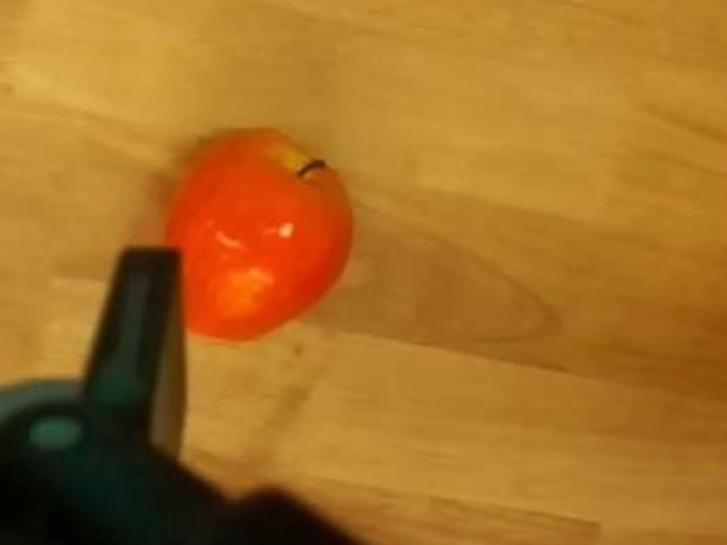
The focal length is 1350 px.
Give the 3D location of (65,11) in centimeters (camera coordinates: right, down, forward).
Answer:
(-12.1, -10.6, 53.5)

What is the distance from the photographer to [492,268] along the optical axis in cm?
62.2

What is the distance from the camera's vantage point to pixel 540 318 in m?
0.637

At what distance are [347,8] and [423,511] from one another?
0.831 feet

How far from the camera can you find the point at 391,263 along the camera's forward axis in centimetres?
61.0

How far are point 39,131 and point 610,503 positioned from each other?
33.8cm

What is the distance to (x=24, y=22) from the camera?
1.749ft

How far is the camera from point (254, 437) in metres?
0.633

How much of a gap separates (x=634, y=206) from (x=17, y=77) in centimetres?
28.2

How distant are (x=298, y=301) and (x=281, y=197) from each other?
0.146 ft

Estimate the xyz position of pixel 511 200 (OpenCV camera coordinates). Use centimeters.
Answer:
(6.6, -3.3, 60.9)

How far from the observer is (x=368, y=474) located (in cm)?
65.3

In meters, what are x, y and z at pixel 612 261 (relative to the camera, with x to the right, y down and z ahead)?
(0.115, -0.006, 0.633)

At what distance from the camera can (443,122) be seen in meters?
0.587

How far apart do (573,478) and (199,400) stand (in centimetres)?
19.2

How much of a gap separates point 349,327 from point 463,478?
102 mm

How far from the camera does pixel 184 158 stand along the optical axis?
57.0 cm

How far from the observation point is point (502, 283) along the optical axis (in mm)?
626
